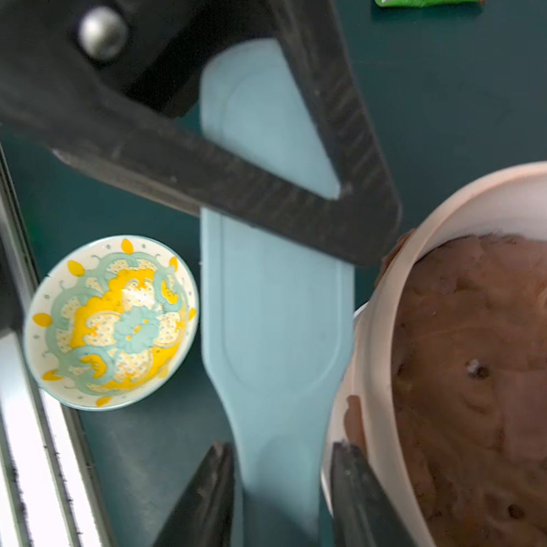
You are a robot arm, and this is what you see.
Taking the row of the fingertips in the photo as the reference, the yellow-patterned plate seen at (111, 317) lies above it.
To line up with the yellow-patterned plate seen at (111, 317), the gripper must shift left.
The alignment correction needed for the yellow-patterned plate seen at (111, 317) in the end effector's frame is 142 millimetres left and 101 millimetres down.
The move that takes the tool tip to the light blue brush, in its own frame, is 1 millimetre right, 46 millimetres up and 2 millimetres forward.
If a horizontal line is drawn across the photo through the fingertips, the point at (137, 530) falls below it.
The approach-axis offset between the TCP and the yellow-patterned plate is 205 millimetres.
